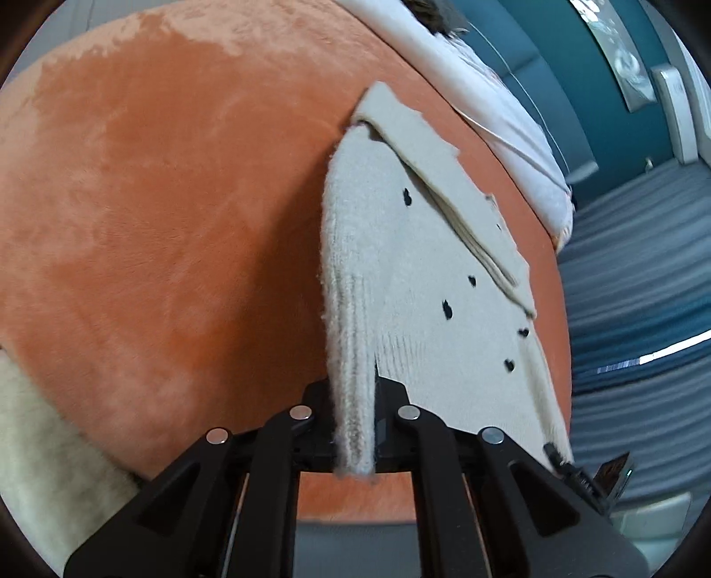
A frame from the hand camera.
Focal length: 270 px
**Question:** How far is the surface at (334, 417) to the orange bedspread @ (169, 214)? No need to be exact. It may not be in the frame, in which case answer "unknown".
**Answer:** ~17 centimetres.

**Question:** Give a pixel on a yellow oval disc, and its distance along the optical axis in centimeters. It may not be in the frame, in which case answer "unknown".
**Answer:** unknown

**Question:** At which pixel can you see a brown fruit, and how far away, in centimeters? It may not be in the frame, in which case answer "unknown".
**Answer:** unknown

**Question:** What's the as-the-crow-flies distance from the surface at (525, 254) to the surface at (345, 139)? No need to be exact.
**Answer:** ~70 centimetres.

